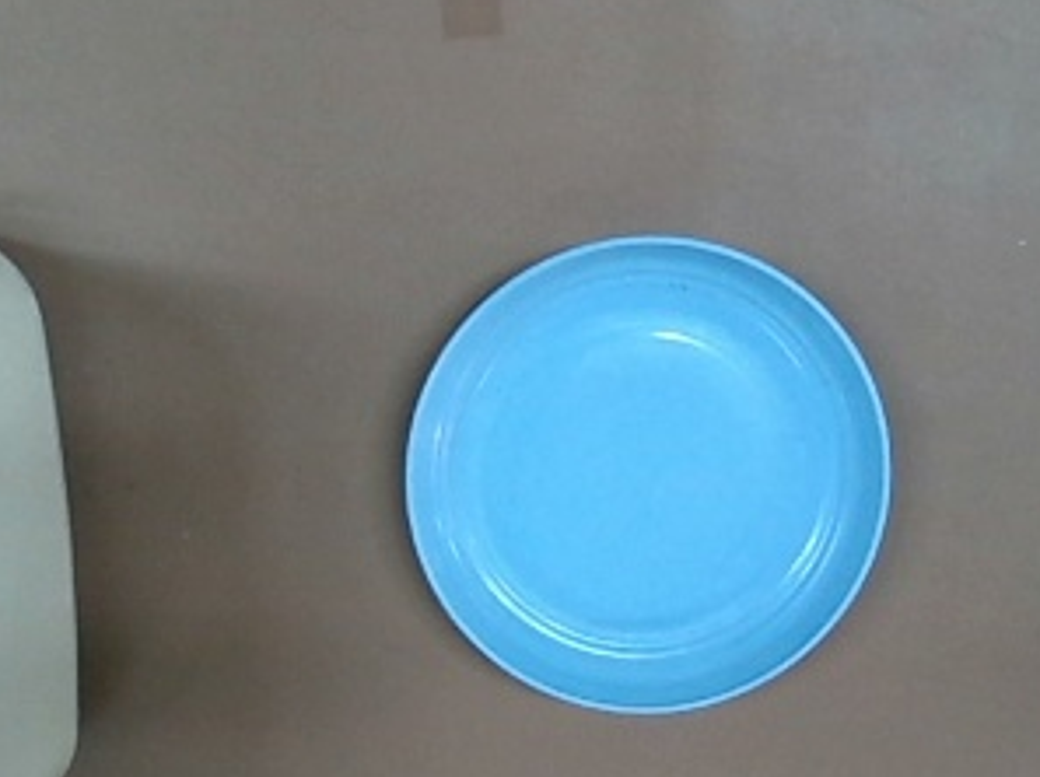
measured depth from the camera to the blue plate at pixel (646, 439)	569 millimeters
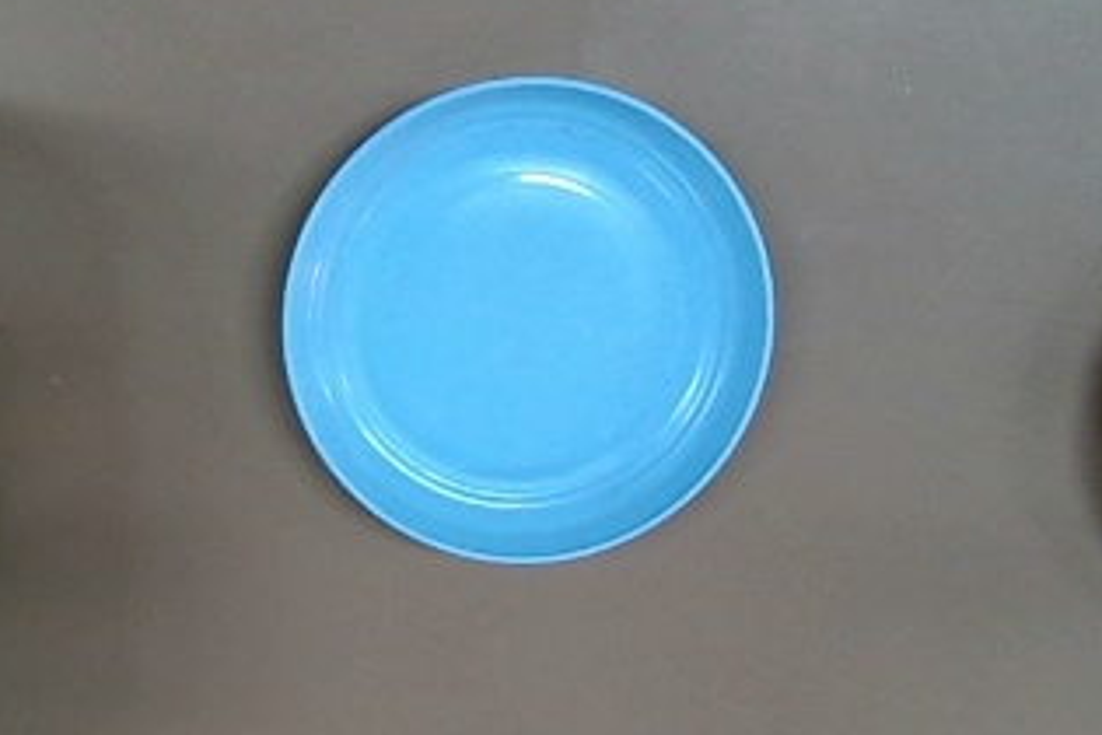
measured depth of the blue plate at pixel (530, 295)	561 millimeters
